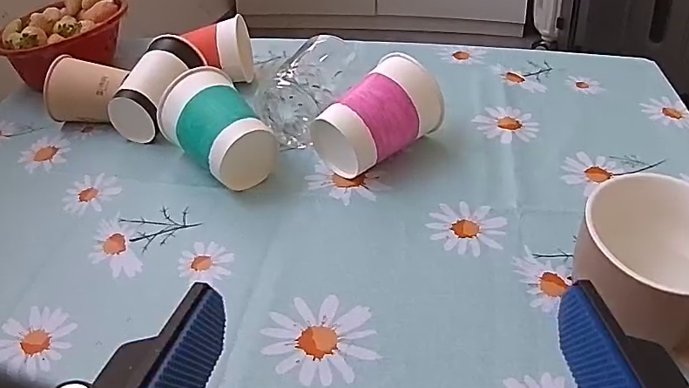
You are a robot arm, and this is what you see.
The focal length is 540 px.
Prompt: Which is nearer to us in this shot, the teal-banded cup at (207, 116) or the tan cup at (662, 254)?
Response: the tan cup

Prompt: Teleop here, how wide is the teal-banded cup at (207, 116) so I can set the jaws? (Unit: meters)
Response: 0.060 m

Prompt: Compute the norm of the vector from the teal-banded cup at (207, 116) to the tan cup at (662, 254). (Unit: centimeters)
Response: 33.9 cm

